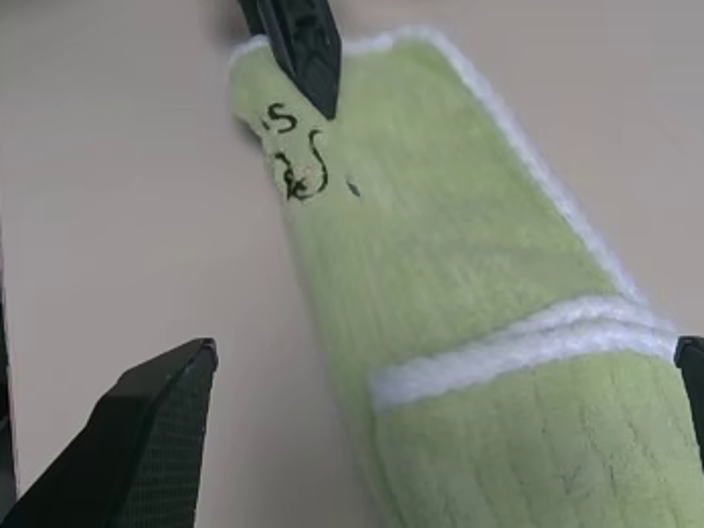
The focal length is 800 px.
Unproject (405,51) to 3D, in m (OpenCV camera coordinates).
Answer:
(0.026, -0.101, 0.385)

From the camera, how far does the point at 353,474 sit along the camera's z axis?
242 mm

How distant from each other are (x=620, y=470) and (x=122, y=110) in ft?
0.89

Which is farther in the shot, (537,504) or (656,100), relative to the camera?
(656,100)

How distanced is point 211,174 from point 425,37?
0.13 m

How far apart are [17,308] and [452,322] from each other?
0.16 meters

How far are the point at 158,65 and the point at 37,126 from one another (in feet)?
0.21

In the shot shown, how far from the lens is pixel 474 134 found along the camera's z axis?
1.138 feet

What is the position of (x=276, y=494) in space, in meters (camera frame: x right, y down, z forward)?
(-0.023, 0.071, 0.239)

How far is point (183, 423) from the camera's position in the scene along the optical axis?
111 millimetres

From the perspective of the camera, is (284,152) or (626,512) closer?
(626,512)

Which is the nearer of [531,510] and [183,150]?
[531,510]

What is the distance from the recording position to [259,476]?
0.24m

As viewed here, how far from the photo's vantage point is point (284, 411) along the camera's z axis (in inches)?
10.24

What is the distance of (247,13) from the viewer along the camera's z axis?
377 mm

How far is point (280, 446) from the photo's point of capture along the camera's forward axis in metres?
0.25

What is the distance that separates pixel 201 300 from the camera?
0.974 ft

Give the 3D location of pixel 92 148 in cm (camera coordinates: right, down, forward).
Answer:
(-11.5, -5.1, 35.8)

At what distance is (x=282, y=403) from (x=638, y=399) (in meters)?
0.12

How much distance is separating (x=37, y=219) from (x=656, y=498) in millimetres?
259

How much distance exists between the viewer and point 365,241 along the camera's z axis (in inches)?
12.05
